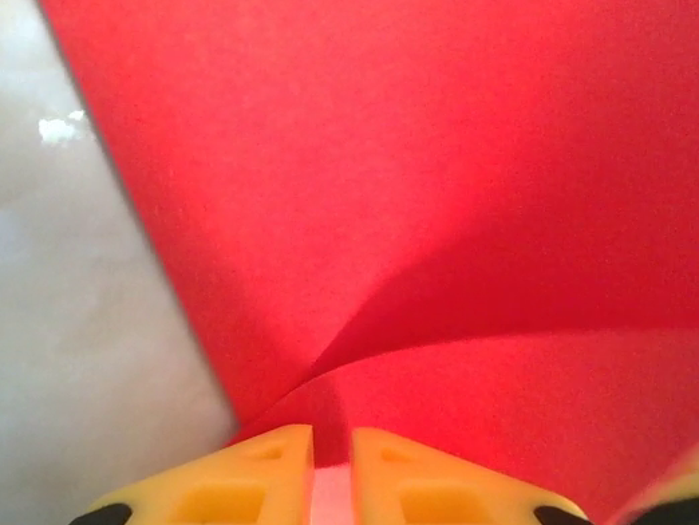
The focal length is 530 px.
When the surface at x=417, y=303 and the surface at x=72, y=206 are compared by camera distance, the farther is the surface at x=417, y=303.
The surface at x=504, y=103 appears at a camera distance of eighty-five millimetres.
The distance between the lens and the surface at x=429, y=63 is seventy-nine millimetres.
